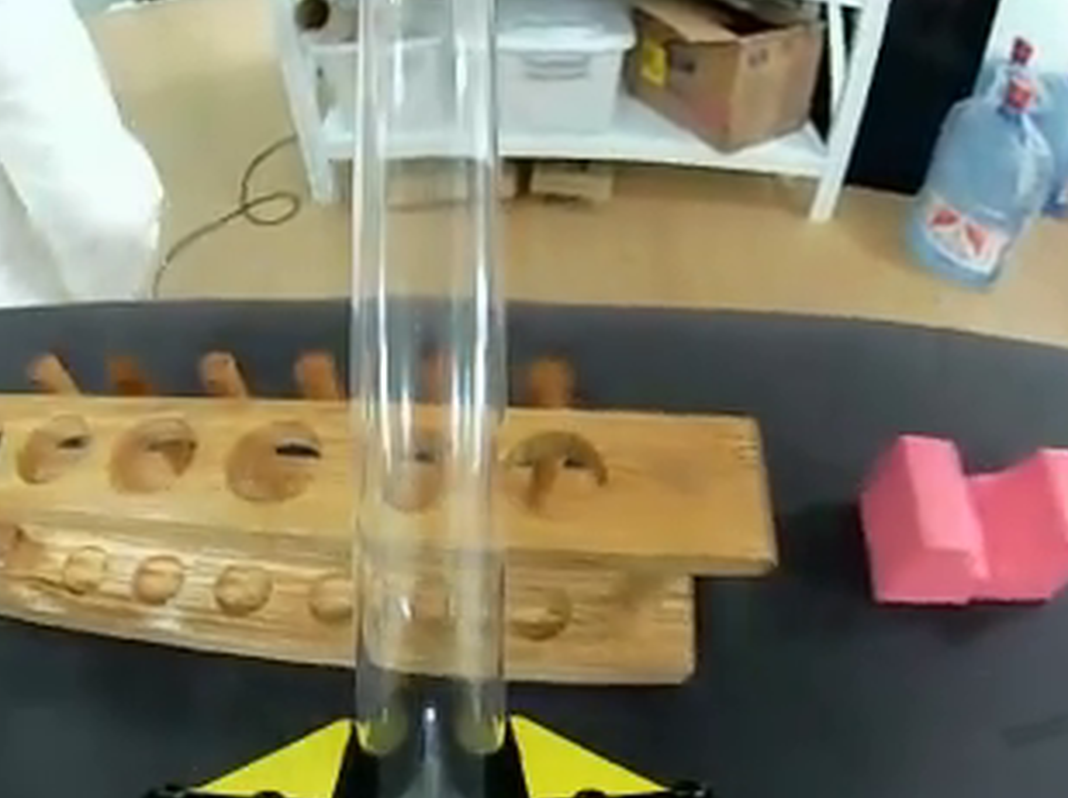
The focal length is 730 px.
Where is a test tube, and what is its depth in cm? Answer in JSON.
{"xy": [423, 160], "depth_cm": 9.6}
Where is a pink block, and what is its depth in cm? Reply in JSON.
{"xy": [917, 506], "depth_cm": 19.0}
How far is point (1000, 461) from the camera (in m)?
0.236
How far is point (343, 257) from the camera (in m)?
1.512
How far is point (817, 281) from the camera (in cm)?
134.4
